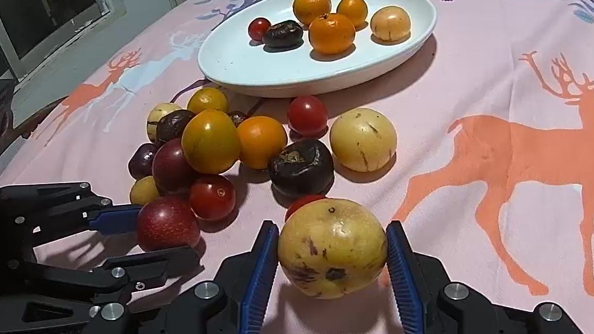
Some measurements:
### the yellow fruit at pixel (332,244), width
0.038 m

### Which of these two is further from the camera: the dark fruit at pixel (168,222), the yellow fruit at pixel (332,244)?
the dark fruit

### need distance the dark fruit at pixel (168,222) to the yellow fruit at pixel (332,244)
0.106 m

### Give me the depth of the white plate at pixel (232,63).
0.340 m

